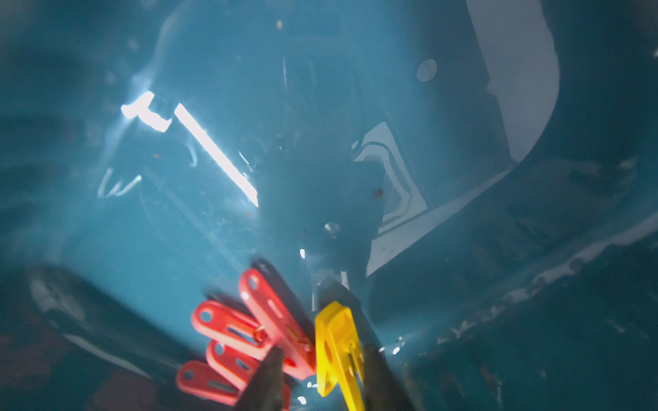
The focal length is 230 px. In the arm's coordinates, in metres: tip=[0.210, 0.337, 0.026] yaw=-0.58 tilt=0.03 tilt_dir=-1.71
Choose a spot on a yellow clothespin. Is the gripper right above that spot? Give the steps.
Yellow clothespin: at (339, 354)
Spot straight below the gripper: (326, 345)
Offset right in the image ≈ 0.004 m
Offset up in the image ≈ 0.012 m, after correcting for the viewing angle (in raw pixels, the point is below the landing spot)
Image right, in the arm's axes = (cos(yaw), sin(yaw)) = (cos(-0.58), sin(-0.58)) = (0.836, -0.548)
Image up, in the arm's axes = (-sin(yaw), cos(yaw)) = (0.548, 0.836)
Move = offset right × image right + offset up × image up = 0.004 × (0.836, -0.548) + 0.012 × (0.548, 0.836) = (0.010, 0.008) m
Goal = tip + move = (0.210, 0.337) + (0.010, 0.008) = (0.220, 0.345) m
Length of the move = √(0.010² + 0.008²) = 0.013 m
Lined up (within 0.02 m)? 0.013 < 0.02, so yes
